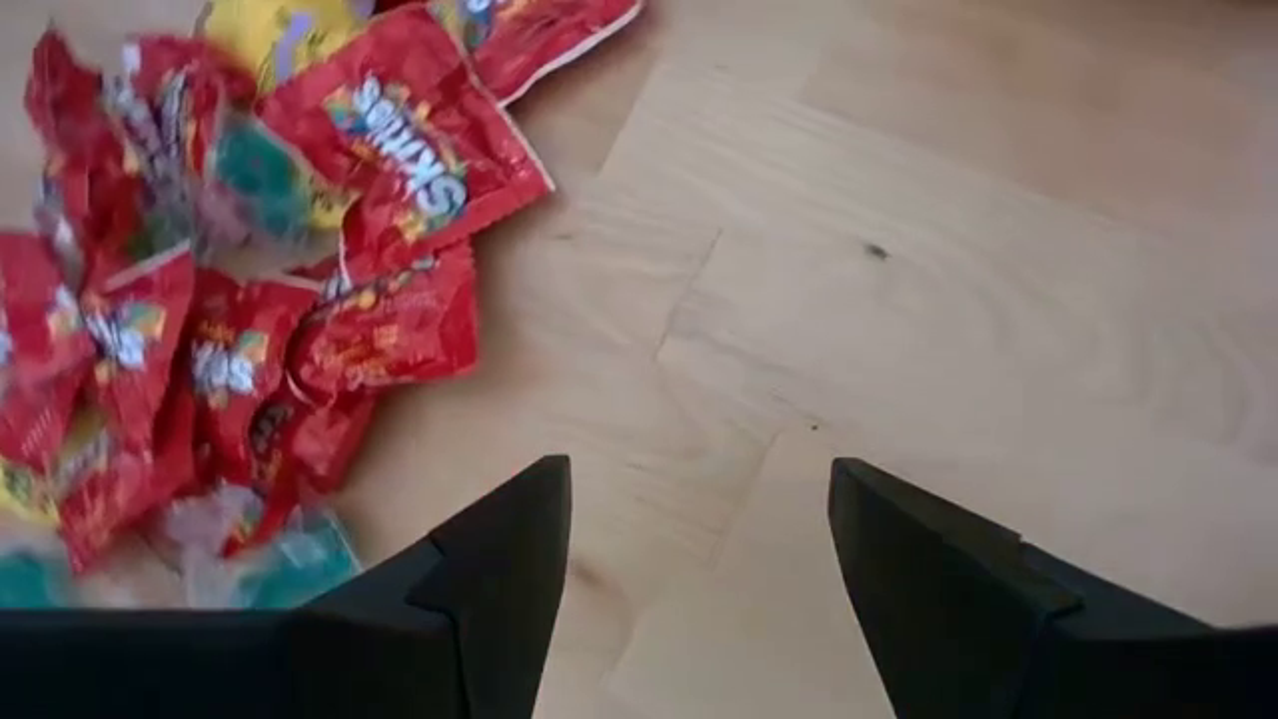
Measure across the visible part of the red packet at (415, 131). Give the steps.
Physical size ~ 6.0 cm
Opposite edges: (328, 180), (486, 92)
Apparent size = sqrt((486 - 328)**2 + (180 - 92)**2) = 181 px
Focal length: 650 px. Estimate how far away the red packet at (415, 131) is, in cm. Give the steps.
Depth = focal length * physical size / apparent size = 650 * 6.0 / 181 = 21.5 cm
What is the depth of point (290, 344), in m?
0.209
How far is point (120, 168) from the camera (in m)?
0.226
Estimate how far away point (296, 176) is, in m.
0.227
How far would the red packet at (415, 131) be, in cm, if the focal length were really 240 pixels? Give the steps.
Depth = focal length * physical size / apparent size = 240 * 6.0 / 181 = 8.0 cm
